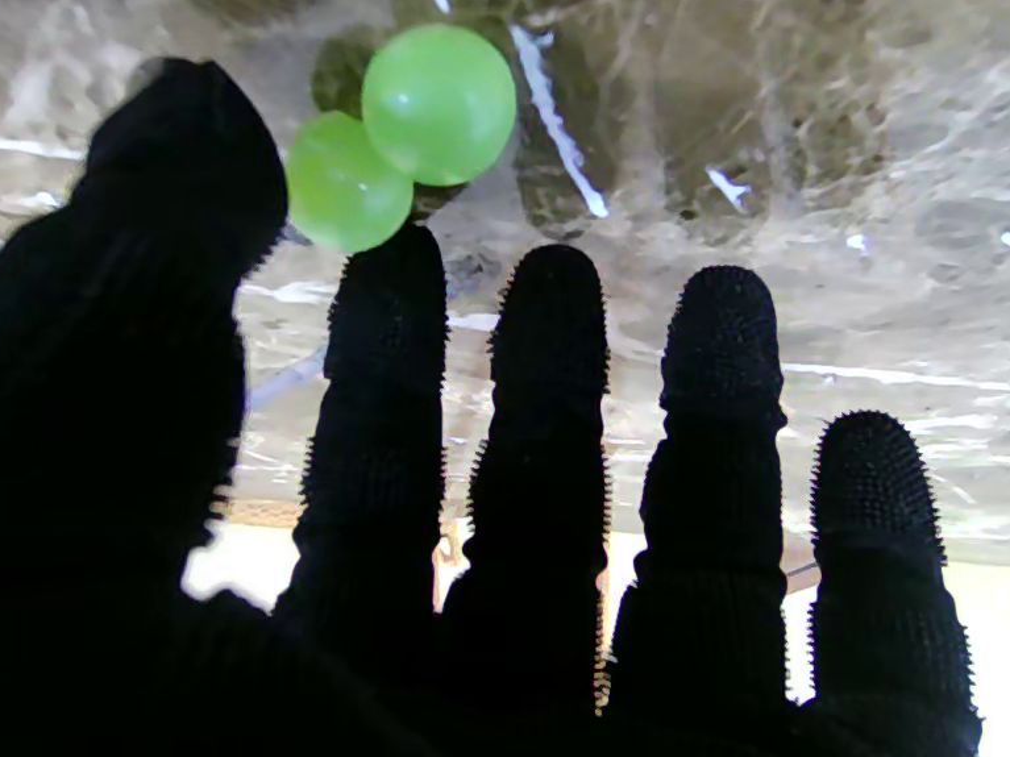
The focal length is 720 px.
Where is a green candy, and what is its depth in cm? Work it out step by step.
Position in the image: (437, 79)
Endpoints: (439, 24), (439, 184)
Size in the image = 184 - 24 = 160 px
Actual size ~ 1.9 cm
Distance from the camera = focal length * actual size / size in the image = 720 * 1.9 / 160 = 8.6 cm
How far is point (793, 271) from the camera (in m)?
0.135
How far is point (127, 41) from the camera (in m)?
0.101
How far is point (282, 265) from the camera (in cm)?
15.8
